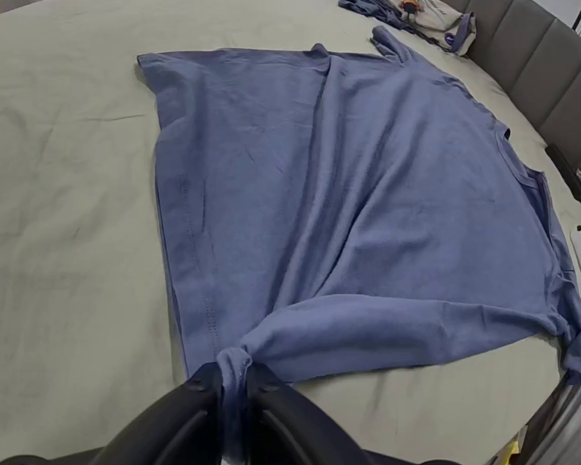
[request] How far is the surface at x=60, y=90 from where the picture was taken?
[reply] 23.8 cm
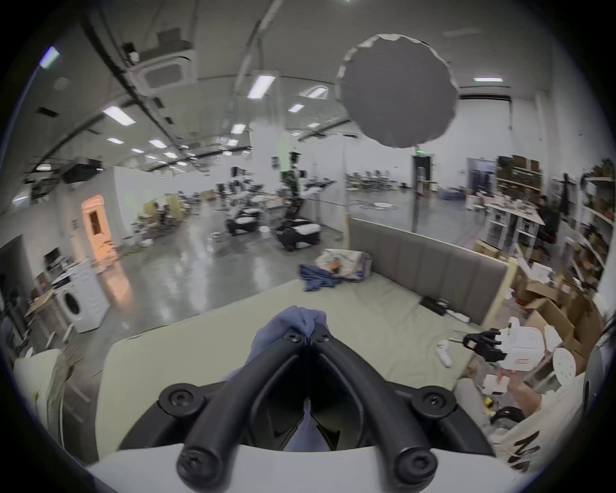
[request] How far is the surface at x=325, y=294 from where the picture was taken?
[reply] 111.4 cm
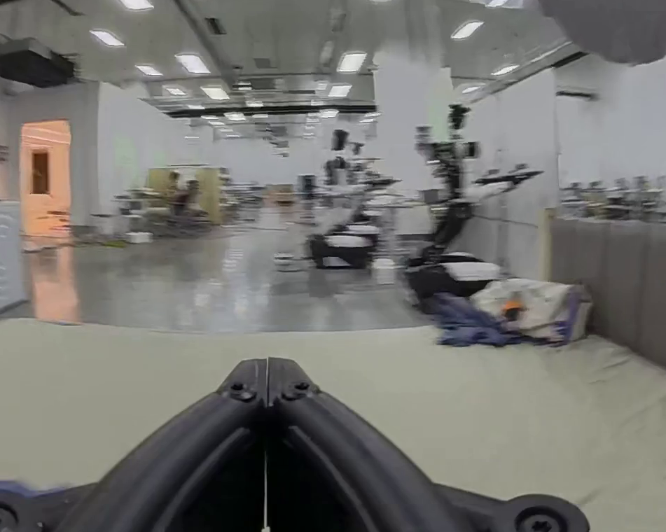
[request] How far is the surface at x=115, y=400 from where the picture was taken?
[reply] 77.3 cm
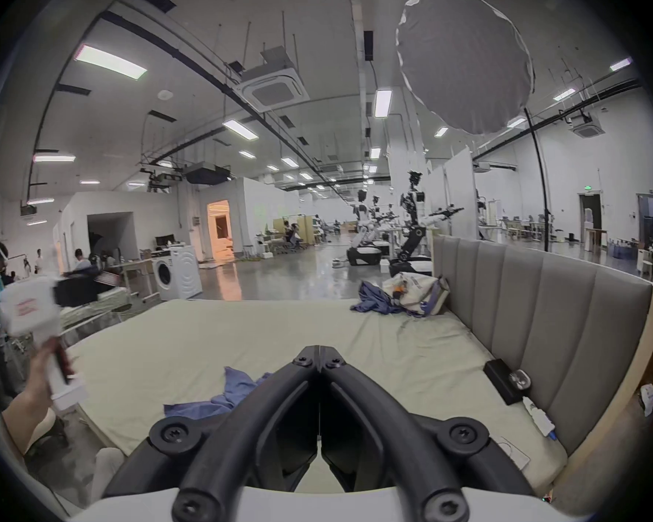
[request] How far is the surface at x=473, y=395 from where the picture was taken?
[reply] 37.8 cm
